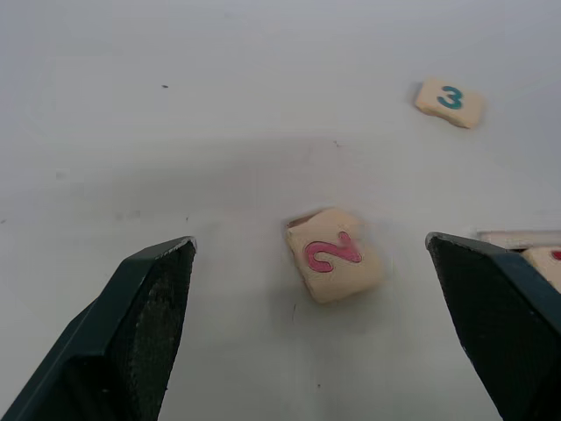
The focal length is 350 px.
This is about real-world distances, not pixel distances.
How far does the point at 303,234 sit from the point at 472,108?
0.132m

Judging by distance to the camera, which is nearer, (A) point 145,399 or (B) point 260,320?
(A) point 145,399

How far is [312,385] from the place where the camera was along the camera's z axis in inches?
4.28

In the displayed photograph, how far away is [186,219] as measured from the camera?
137mm

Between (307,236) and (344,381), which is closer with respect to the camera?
(344,381)

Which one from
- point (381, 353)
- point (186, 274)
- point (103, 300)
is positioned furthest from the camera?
point (381, 353)

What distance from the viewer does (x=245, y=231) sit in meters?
0.138

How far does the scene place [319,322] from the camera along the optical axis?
12.0 centimetres

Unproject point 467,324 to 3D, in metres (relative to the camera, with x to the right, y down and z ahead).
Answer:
(0.044, 0.027, 0.081)

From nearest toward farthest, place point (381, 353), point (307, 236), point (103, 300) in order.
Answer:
point (103, 300) → point (381, 353) → point (307, 236)

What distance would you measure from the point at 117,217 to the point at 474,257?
0.400ft

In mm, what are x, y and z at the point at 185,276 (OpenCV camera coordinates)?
(-26, 18, 93)

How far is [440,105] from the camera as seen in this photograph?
0.629 feet

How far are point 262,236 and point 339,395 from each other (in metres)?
0.062

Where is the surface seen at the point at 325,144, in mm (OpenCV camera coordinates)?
(22, -32, 168)

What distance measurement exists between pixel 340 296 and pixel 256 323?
3.1 centimetres

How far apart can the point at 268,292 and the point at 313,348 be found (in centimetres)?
2.4

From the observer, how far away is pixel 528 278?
6.7 cm

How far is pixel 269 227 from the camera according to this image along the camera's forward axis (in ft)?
0.458

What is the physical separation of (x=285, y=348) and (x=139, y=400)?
0.059m

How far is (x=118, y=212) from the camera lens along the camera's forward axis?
136 mm

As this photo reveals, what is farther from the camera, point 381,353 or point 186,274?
point 381,353

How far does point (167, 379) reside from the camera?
7.7cm
